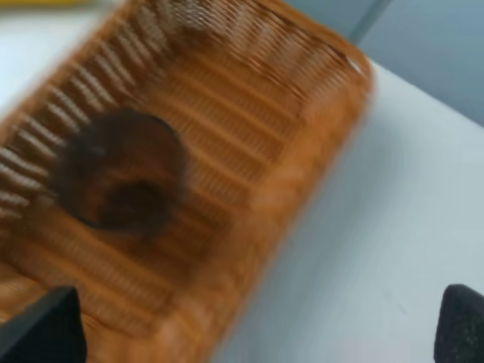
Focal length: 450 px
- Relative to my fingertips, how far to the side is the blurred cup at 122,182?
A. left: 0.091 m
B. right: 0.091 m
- A
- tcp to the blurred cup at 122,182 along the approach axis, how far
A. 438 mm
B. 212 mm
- B
